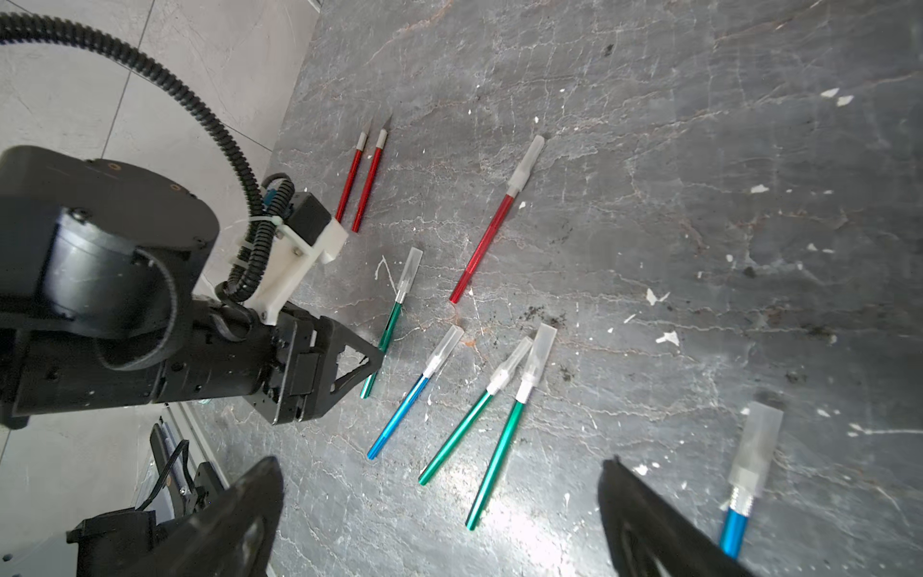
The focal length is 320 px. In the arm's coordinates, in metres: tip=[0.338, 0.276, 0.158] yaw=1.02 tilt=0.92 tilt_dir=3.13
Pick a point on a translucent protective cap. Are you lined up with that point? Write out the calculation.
Translucent protective cap: pixel (411, 263)
Where the gripper would land if lowered straight down: (569, 429)
Gap right in the image ≈ -0.133 m
Gap up in the image ≈ 0.133 m
Image right, in the arm's axes = (cos(yaw), sin(yaw)) = (cos(1.02), sin(1.02)) = (0.523, 0.852)
Image up, in the arm's axes = (-sin(yaw), cos(yaw)) = (-0.852, 0.523)
Move = gap right × image right + gap up × image up = -0.133 × (0.523, 0.852) + 0.133 × (-0.852, 0.523) = (-0.183, -0.044) m
Goal = tip + move = (0.338, 0.276) + (-0.183, -0.044) = (0.155, 0.232) m
Length of the move = √((-0.183)² + (-0.044)²) = 0.188 m
Lined up (within 0.02 m)? 0.188 ≥ 0.02, so no
